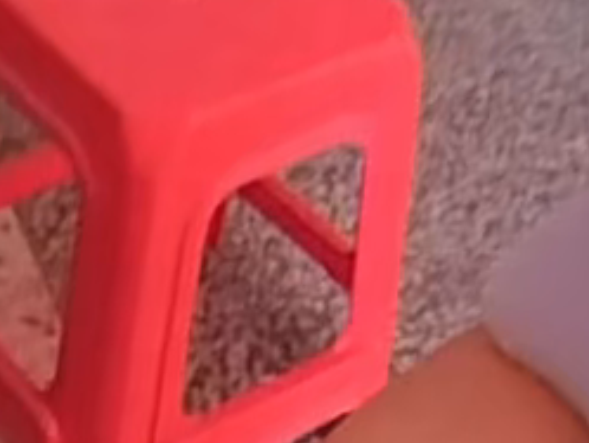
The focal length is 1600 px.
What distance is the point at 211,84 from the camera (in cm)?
116.0

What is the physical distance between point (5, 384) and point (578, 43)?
1101 mm

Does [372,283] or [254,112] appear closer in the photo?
[254,112]

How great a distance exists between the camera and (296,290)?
1.742 meters

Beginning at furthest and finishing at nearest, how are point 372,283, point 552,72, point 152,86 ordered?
point 552,72
point 372,283
point 152,86

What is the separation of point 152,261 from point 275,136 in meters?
0.134

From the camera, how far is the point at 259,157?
121.7 centimetres

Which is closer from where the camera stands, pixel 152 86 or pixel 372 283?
pixel 152 86

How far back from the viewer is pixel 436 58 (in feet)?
6.904

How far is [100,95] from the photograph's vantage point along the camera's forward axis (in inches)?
44.90

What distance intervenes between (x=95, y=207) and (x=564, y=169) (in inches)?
37.82

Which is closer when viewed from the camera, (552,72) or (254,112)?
(254,112)

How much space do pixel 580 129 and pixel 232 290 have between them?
22.69 inches

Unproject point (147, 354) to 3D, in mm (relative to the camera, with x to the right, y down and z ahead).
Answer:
(-117, 106, 1273)

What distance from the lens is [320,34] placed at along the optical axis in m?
1.222

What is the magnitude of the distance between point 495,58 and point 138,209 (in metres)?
1.057

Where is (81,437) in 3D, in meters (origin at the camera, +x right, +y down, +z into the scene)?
(-0.173, 0.175, 1.288)

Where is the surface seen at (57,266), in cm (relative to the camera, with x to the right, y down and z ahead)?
(-25.5, 4.8, 170.7)

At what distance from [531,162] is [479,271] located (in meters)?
0.262

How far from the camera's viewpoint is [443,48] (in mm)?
2136

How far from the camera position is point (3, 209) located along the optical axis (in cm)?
167.4

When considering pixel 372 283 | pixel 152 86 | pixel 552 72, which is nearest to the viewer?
pixel 152 86

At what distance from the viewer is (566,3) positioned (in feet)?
7.499
